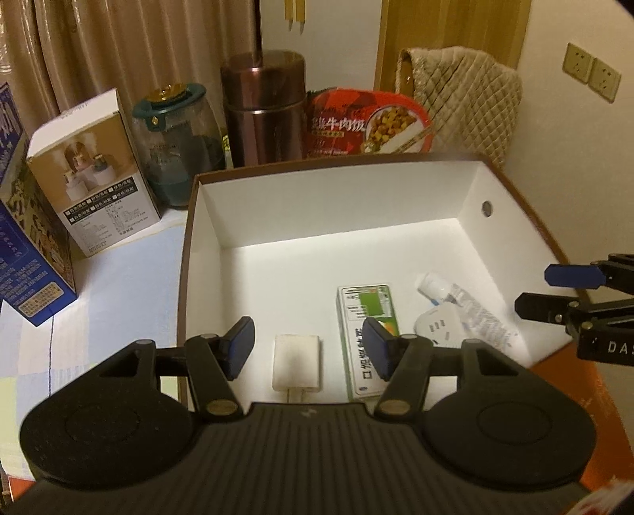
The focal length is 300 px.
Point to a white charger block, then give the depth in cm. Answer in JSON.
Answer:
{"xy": [296, 367], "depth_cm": 24.7}

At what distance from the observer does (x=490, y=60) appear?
46.3 cm

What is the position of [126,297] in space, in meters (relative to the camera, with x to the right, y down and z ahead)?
(-0.225, 0.057, 0.313)

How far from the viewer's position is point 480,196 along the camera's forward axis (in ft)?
1.102

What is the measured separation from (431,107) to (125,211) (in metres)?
0.566

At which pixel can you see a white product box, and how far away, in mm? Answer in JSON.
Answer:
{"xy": [93, 170], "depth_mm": 278}

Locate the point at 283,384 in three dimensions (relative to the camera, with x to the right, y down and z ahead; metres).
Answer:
(-0.022, 0.115, 0.237)

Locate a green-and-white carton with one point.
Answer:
(363, 317)

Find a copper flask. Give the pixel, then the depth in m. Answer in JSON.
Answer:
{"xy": [264, 107], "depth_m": 0.326}

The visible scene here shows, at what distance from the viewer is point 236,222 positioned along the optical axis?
13.01 inches

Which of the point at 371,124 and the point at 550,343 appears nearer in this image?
the point at 550,343

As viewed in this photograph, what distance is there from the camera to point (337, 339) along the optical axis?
290 mm

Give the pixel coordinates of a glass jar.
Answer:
(178,143)

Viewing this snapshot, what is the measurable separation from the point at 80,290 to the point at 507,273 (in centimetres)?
55.8

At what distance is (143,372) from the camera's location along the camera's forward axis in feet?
0.224

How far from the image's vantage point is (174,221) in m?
0.392

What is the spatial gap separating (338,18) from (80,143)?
56.6 cm

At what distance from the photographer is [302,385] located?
0.236m

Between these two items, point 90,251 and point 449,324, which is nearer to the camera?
point 449,324

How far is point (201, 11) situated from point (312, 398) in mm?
1255

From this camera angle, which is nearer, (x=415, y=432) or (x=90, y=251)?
(x=415, y=432)

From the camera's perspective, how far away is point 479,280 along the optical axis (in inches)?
13.12
